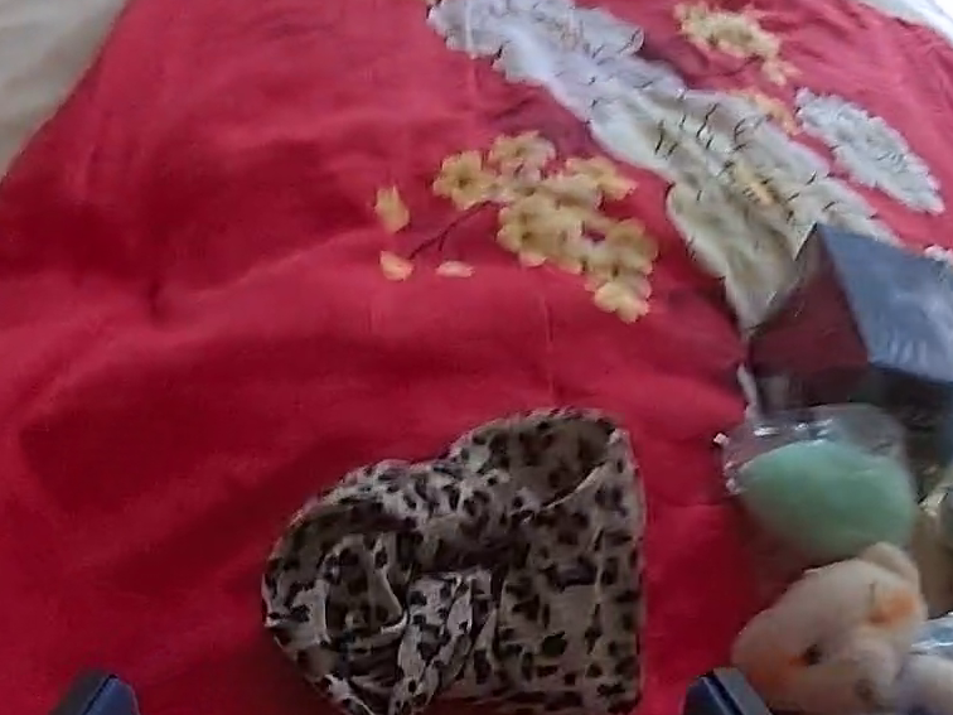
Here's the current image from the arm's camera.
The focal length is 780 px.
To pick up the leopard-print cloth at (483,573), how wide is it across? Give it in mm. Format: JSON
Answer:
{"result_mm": 63}
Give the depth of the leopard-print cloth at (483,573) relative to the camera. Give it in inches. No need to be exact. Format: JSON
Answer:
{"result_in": 7}
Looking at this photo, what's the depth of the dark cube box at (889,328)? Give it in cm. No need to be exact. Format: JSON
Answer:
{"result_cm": 22}
